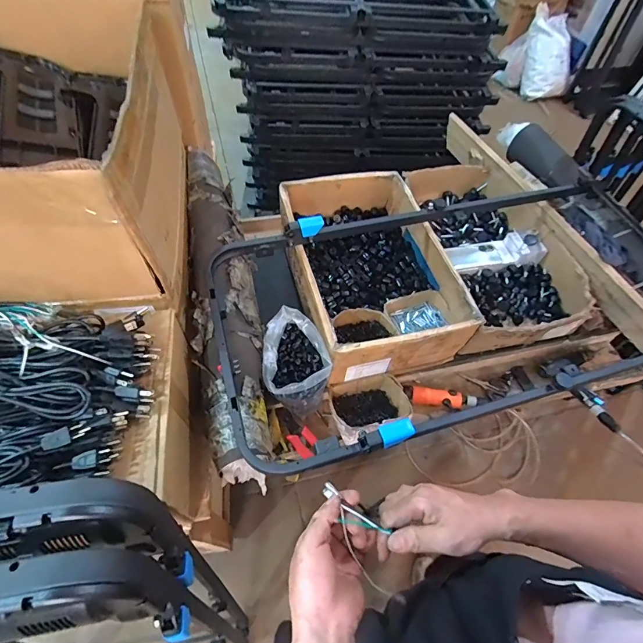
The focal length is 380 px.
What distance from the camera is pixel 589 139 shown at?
47.73 inches

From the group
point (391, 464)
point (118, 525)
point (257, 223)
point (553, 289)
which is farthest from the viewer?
point (391, 464)

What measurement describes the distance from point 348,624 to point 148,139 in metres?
0.740

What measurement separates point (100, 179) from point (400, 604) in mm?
677

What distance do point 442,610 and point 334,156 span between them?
5.728 feet

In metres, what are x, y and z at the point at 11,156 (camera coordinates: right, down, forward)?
(-0.511, -0.273, 0.625)

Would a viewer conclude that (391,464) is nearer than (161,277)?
No

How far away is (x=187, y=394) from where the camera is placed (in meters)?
0.704

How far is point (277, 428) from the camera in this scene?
0.857 meters

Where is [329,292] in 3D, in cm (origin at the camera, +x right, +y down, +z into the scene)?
(2.0, -7.4, 97.9)

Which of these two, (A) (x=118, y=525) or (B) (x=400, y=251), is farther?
(B) (x=400, y=251)

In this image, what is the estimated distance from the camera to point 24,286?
2.053 ft

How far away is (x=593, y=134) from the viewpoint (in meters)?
1.173

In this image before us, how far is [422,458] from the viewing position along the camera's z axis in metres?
1.483

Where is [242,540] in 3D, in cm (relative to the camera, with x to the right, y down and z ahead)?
(-26.3, 73.2, 126.8)

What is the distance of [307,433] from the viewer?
2.715 feet

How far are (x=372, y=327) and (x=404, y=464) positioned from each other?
31.16 inches

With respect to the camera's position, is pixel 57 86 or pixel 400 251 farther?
pixel 400 251

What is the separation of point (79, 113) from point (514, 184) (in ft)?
3.723

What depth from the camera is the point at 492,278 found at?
1047mm

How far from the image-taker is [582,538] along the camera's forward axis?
411 mm

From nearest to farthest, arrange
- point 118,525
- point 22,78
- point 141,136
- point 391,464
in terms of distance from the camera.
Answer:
1. point 118,525
2. point 141,136
3. point 22,78
4. point 391,464

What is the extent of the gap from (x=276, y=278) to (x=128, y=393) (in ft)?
1.888
